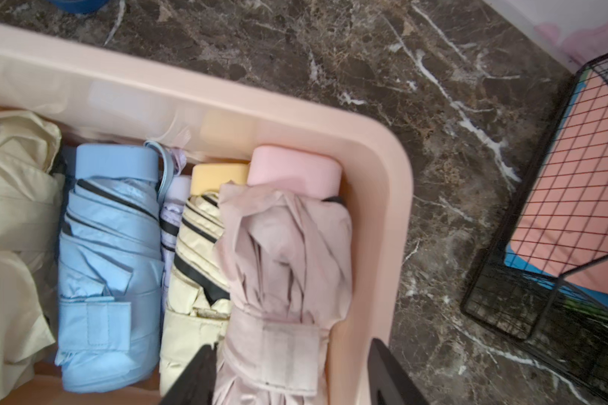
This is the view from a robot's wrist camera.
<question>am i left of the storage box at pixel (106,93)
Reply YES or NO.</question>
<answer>NO</answer>
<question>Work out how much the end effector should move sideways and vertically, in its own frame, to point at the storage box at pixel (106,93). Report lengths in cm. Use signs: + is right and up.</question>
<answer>[-9.1, 8.3]</answer>
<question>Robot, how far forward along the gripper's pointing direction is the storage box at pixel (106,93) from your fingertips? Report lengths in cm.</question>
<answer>7.4</answer>
